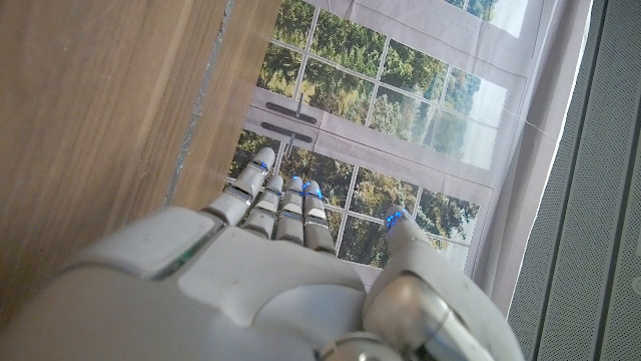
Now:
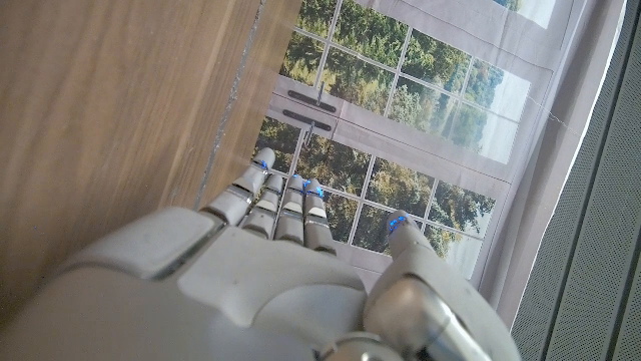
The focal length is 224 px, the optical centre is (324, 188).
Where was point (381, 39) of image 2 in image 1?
[359, 49]
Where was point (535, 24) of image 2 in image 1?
[507, 33]
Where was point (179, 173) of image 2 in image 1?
[129, 202]
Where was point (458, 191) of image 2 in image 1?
[442, 198]
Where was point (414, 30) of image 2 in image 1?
[391, 40]
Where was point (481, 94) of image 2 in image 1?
[460, 102]
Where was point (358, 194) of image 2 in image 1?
[341, 205]
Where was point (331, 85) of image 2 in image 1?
[310, 96]
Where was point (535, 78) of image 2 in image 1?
[510, 85]
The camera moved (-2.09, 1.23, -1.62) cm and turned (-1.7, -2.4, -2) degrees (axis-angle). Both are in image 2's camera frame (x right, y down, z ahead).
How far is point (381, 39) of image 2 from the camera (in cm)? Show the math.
Same point in image 1: (359, 49)
Lens distortion: small, but non-square pixels can throw off triangulation
Depth ≈ 59.4 cm
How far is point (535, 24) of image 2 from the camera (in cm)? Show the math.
Same point in image 1: (507, 33)
Lens distortion: small, but non-square pixels can throw off triangulation
Depth ≈ 65.7 cm
